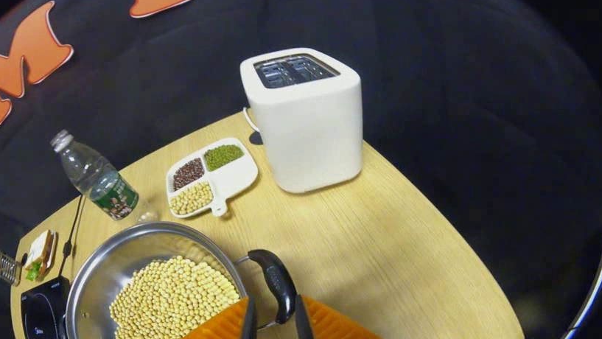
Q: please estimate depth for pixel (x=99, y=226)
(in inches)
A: 13.3 inches.
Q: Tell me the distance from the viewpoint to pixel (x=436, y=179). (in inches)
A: 26.4 inches.
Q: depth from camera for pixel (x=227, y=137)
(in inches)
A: 18.9 inches.
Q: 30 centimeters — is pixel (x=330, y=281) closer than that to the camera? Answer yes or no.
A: Yes.
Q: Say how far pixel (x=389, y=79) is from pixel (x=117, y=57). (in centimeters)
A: 72.7 centimeters.
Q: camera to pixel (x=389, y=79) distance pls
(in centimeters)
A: 62.5 centimeters.
